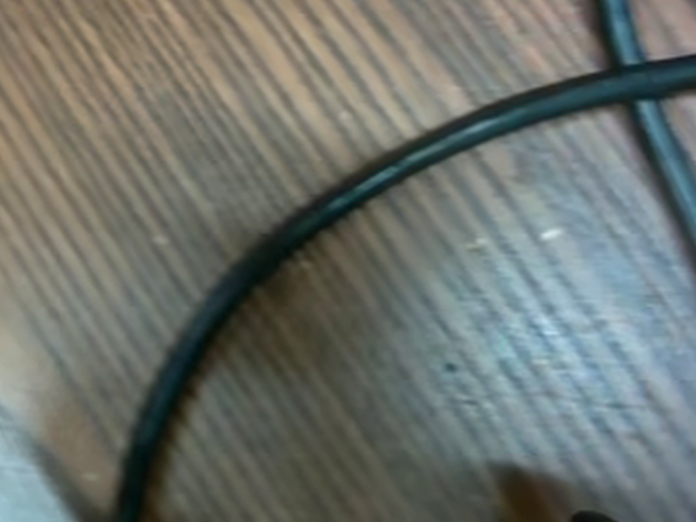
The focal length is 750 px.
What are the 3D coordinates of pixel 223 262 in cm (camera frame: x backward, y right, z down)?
(-12.1, -2.1, 0.0)

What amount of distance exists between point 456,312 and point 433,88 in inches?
1.41

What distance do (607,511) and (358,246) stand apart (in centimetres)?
5.5

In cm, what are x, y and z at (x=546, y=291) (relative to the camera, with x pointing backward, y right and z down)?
(-12.2, 3.0, 0.5)

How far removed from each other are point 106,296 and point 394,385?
5.0cm

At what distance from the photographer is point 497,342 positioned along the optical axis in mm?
122

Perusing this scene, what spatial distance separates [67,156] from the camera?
0.122m

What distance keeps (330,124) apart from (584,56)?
0.040 metres

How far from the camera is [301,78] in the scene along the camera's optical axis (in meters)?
0.123

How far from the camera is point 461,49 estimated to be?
4.87 inches

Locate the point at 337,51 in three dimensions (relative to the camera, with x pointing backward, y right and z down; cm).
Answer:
(-12.4, -0.2, -3.4)

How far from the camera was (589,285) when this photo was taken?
12.2 cm

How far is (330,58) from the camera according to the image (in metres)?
0.123

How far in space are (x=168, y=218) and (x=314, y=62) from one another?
3.5 cm

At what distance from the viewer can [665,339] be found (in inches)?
4.80

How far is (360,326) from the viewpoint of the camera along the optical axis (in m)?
0.121

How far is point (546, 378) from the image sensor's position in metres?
0.121
